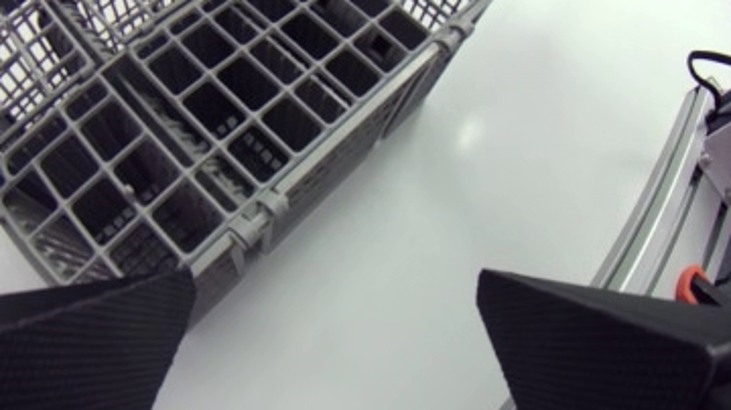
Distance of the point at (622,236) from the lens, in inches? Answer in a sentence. From where the picture was taken, the point at (622,236) is about 11.6 in away.
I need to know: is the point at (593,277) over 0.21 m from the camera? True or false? True.
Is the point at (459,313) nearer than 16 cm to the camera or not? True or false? False.
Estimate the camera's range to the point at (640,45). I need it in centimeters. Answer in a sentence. Seen from the camera, the point at (640,45) lies at a depth of 36.9 cm.
